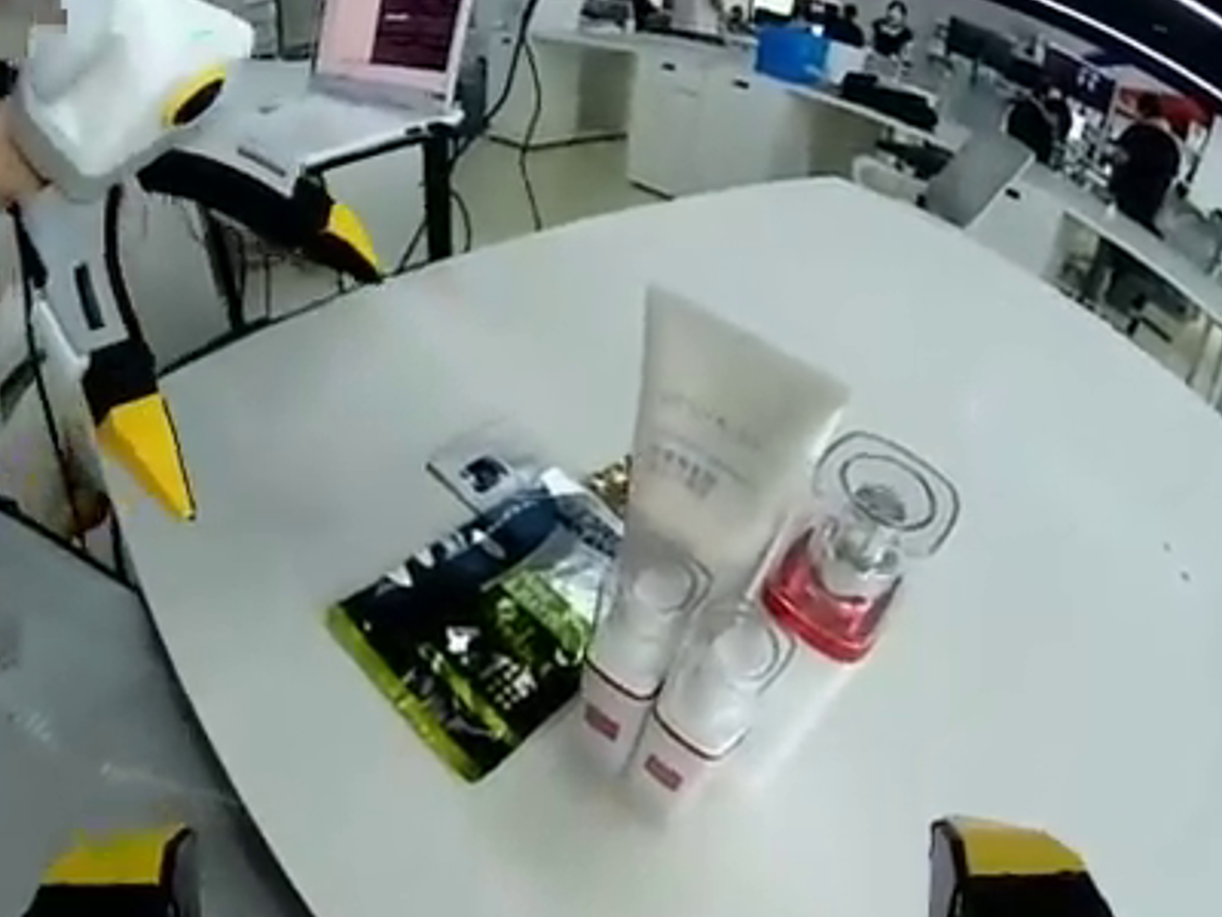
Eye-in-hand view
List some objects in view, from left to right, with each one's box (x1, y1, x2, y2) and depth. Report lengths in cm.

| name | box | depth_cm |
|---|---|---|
| black and green packet | [327, 471, 620, 783] | 30.3 |
| small white bottle | [580, 553, 703, 776] | 18.6 |
| white squeeze tube | [580, 287, 846, 773] | 16.4 |
| small white bottle | [626, 602, 791, 813] | 17.6 |
| red and clear bottle | [761, 431, 959, 663] | 14.6 |
| white chair | [923, 131, 1033, 229] | 139.9 |

